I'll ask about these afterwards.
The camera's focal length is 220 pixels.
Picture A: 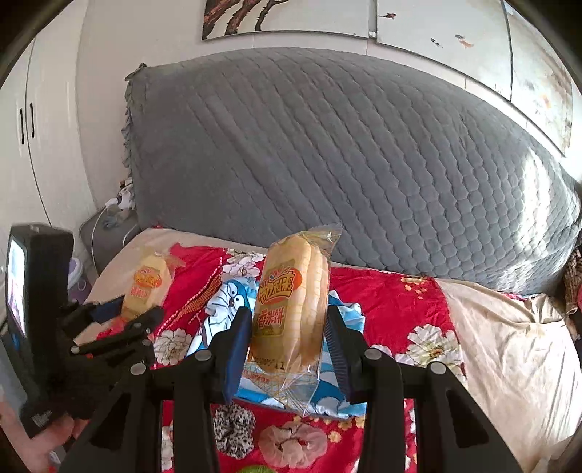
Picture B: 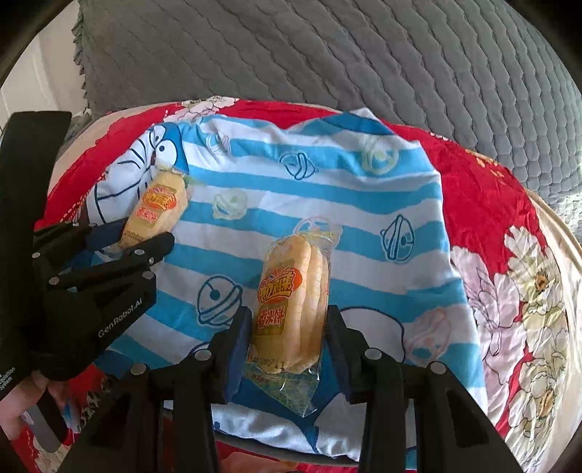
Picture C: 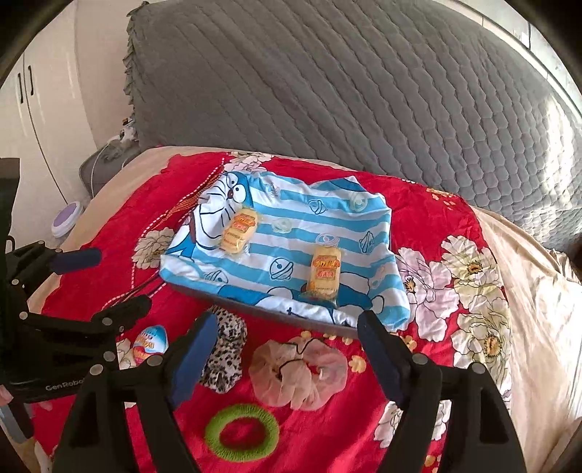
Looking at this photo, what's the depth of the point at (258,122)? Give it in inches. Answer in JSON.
{"estimate_in": 20.8}
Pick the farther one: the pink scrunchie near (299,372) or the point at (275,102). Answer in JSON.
{"estimate": "point at (275,102)"}
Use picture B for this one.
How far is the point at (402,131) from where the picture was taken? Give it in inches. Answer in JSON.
{"estimate_in": 10.1}
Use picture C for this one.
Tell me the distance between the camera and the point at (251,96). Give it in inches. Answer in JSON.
{"estimate_in": 18.8}
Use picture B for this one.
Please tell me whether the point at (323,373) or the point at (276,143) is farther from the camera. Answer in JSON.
{"estimate": "point at (276,143)"}
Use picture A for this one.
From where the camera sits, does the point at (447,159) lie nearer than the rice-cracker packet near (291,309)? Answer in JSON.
{"estimate": false}
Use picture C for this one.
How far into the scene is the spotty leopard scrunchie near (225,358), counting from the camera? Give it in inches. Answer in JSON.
{"estimate_in": 8.8}
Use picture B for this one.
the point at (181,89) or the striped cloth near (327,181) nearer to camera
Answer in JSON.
{"estimate": "striped cloth near (327,181)"}
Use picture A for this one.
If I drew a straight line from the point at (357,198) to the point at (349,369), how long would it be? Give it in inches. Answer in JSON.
{"estimate_in": 22.0}
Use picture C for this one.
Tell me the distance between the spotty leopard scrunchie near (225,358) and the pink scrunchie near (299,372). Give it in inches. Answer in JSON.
{"estimate_in": 3.4}
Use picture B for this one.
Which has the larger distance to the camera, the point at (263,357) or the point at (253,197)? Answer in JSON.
{"estimate": "point at (253,197)"}
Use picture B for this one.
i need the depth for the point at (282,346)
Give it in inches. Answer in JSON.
{"estimate_in": 3.8}
